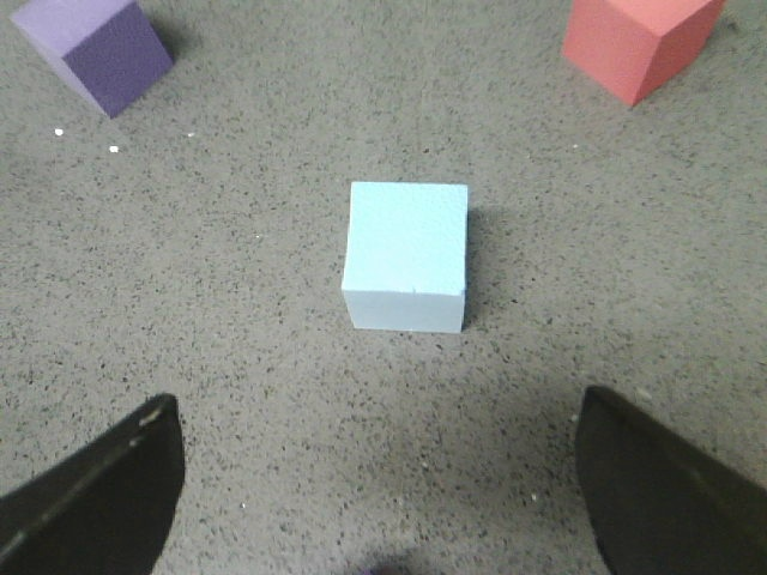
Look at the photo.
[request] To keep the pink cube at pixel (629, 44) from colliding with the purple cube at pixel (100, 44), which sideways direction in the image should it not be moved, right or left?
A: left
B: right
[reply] A: left
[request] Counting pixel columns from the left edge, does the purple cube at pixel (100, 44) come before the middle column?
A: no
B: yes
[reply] B: yes
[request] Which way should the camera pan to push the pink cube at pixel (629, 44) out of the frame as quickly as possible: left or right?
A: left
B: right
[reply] A: left
